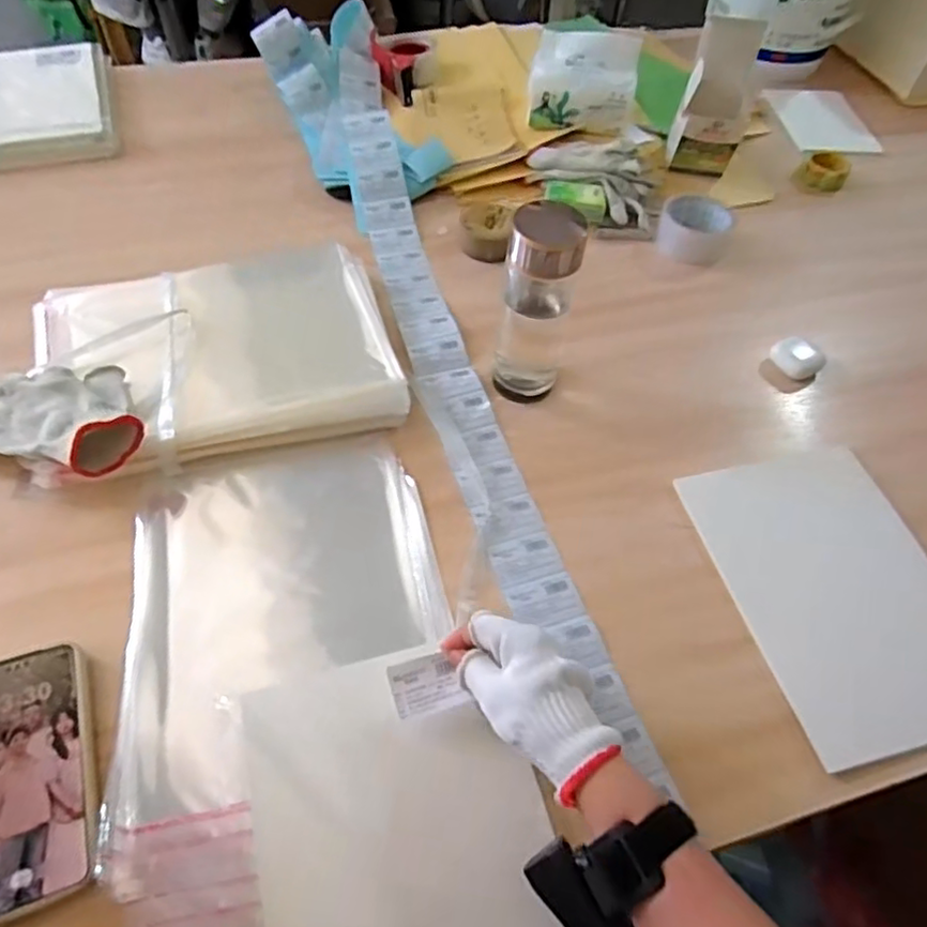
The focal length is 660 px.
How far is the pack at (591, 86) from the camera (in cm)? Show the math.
Opposite edges: (528, 79), (637, 78)
True span ≈ 15.0 cm
Span in the image = √((637 − 528)² + (79 − 78)²) = 109 px
Depth = focal length × true span ÷ span in the image = 660 × 15.0 ÷ 109 = 90.8 cm
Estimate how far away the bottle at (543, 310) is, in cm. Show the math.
Opposite edges: (555, 203), (522, 401)
True span ≈ 18.6 cm
Span in the image = √((555 − 522)² + (401 − 203)²) = 201 px
Depth = focal length × true span ÷ span in the image = 660 × 18.6 ÷ 201 = 61.1 cm
